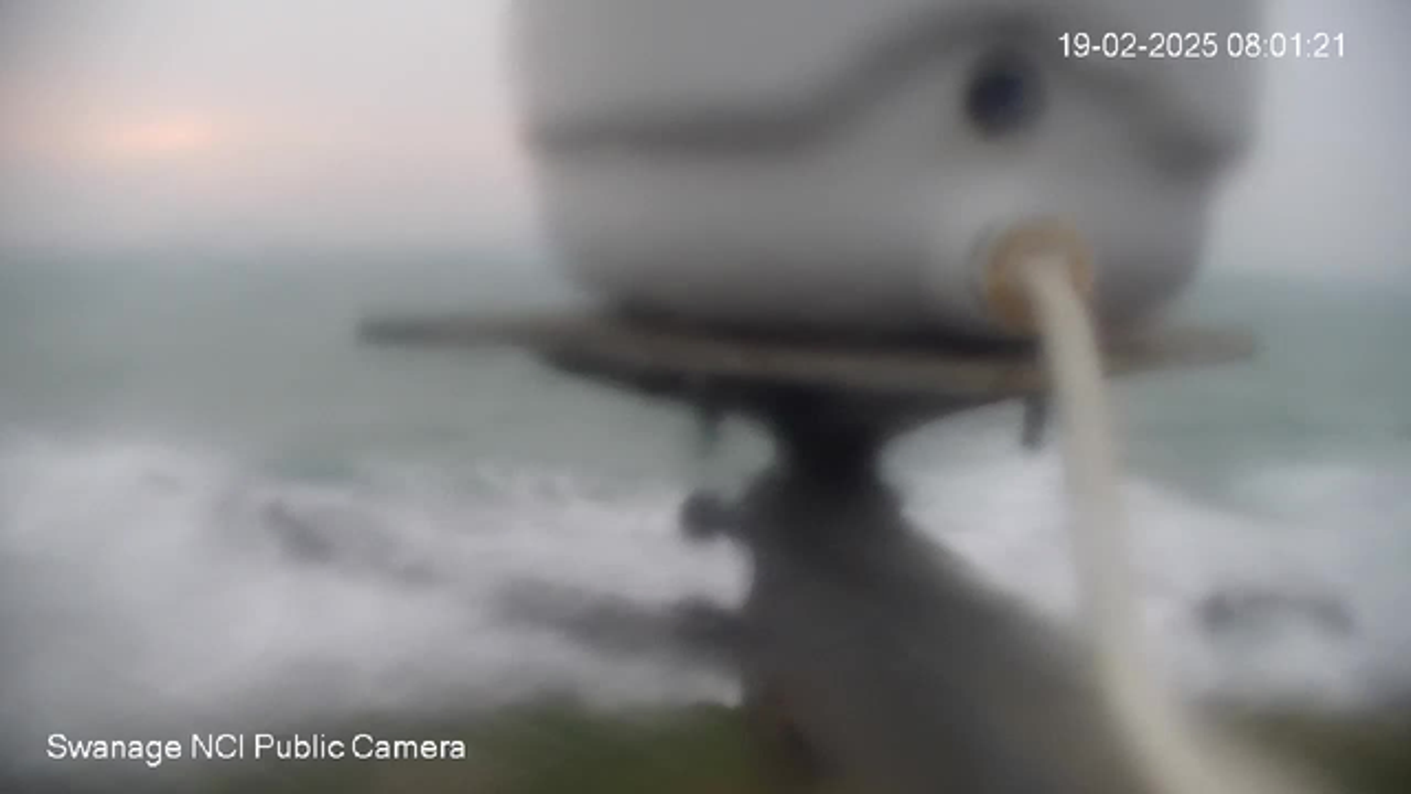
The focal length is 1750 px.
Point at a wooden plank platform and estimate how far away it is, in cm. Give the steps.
Location: (790, 356)
Opposite edges: (360, 336), (1246, 356)
Span in the image = √((1246 − 360)² + (356 − 336)²) = 886 px
Physical span ≈ 28.0 cm
Distance = focal length × physical span ÷ span in the image = 1750 × 28.0 ÷ 886 = 55.3 cm
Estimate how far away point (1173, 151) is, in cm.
53.5
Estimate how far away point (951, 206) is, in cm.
51.3
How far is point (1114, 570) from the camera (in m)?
0.491
